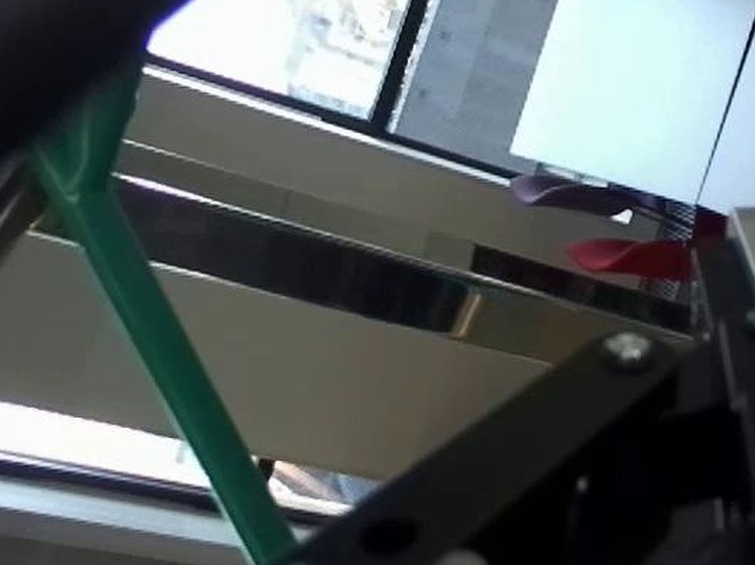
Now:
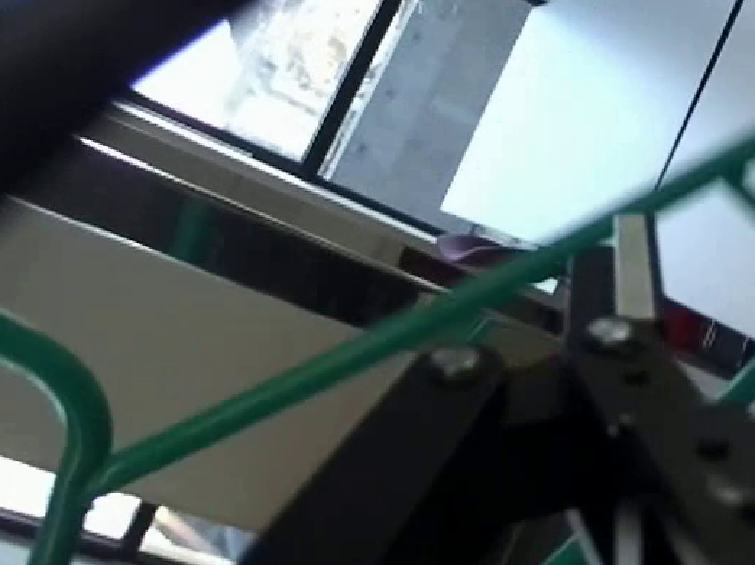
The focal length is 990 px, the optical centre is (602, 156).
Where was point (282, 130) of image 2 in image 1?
[345, 84]
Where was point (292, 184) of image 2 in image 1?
[362, 142]
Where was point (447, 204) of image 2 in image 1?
[515, 146]
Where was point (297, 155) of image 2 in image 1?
[363, 110]
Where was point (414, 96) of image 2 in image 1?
[469, 37]
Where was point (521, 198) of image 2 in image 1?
[587, 136]
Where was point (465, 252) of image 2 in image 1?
[539, 193]
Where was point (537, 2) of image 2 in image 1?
out of view
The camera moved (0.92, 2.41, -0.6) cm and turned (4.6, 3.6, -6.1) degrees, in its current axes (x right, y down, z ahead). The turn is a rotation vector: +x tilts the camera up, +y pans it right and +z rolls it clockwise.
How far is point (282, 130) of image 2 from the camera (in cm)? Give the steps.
Match in image 1: (345, 84)
Lens distortion: small
With the camera's turn undone = (345, 84) rotated by (-4.6, -3.6, 6.1) degrees = (284, 132)
Shift in x = 284 - 282 = 2 px, too small to triangulate
Depth: about 331.5 cm
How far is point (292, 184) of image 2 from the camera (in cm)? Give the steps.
Match in image 1: (362, 142)
Lens distortion: small
With the camera's turn undone = (362, 142) rotated by (-4.6, -3.6, 6.1) degrees = (293, 193)
Shift in y = 193 - 184 = 9 px, too small to triangulate
Depth: about 304.3 cm
